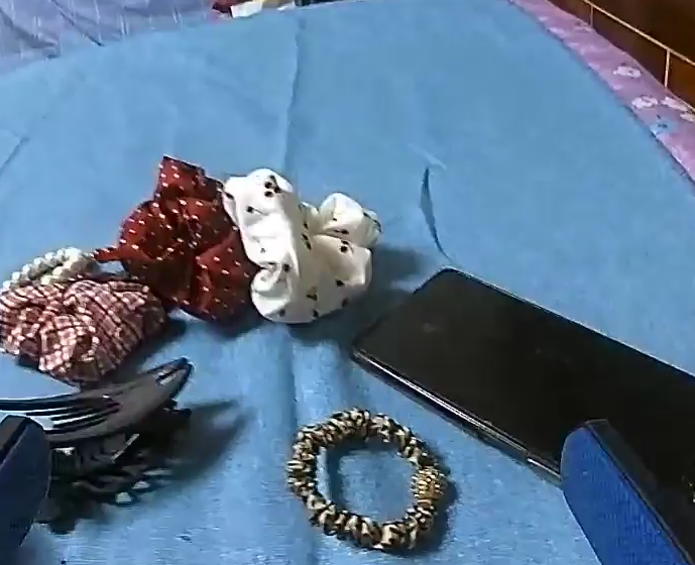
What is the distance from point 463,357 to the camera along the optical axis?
274 millimetres

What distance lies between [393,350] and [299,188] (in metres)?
0.17

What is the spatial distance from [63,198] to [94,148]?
80 millimetres

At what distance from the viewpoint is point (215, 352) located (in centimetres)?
30.5

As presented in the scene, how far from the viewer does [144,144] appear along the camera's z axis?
1.641ft

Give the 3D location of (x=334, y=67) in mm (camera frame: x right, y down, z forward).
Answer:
(-11, -211, 583)

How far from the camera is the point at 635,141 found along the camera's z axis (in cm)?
41.6

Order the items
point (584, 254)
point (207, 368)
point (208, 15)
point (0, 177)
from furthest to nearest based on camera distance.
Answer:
point (208, 15) → point (0, 177) → point (584, 254) → point (207, 368)

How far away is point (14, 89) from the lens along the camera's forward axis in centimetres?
69.7

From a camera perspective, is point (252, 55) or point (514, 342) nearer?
point (514, 342)

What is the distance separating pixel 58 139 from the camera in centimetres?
54.2

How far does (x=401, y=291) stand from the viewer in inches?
12.85

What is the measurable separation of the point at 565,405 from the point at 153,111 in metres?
0.47

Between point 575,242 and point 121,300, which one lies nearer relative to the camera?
point 121,300

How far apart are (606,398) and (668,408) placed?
28 mm

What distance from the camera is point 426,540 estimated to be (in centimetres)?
21.6

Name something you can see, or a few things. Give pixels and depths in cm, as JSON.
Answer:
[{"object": "gold-and-black scrunchie", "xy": [368, 480], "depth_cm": 23.9}, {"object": "black phone", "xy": [530, 364], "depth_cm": 26.4}]

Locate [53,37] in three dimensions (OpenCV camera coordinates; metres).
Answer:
(-0.880, -0.731, 1.606)
